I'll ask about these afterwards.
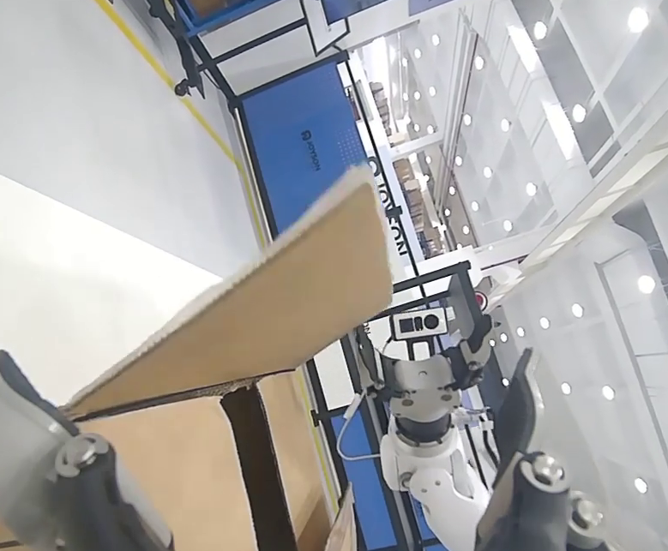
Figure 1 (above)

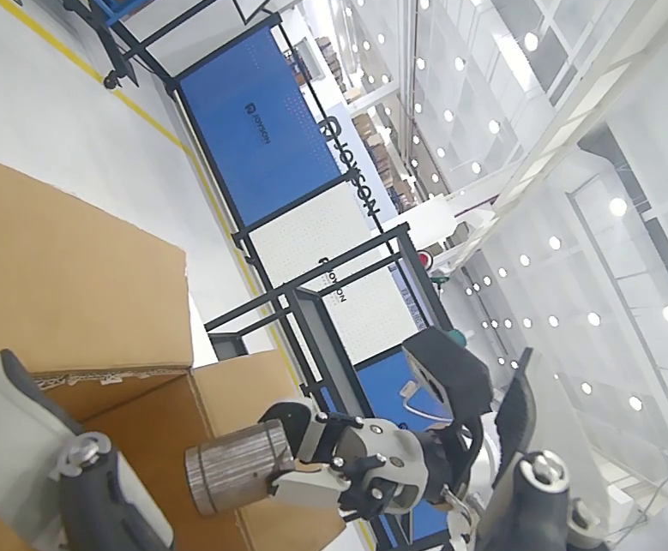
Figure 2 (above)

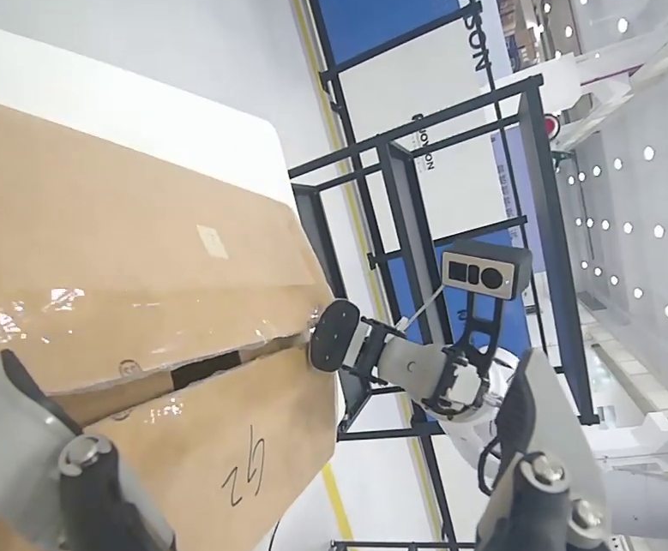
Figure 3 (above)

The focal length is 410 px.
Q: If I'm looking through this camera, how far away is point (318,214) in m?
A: 1.46 m
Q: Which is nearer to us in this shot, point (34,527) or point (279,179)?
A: Point (34,527)
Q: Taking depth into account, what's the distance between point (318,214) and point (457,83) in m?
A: 2.06 m
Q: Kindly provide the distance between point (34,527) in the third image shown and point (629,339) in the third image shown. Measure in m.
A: 6.07 m
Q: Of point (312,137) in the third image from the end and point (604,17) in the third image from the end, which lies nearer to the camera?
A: Point (312,137) in the third image from the end
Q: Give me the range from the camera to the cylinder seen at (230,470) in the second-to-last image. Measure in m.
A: 0.26 m
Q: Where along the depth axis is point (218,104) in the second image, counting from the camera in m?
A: 3.53 m
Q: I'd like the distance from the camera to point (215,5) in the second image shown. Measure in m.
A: 3.16 m
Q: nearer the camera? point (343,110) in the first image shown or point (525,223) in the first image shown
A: Point (343,110) in the first image shown
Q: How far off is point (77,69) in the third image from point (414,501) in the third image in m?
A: 3.13 m
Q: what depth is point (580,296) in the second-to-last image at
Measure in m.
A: 5.78 m
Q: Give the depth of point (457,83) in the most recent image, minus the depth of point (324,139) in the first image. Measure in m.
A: -0.56 m
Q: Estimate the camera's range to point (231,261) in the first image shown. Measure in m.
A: 2.62 m
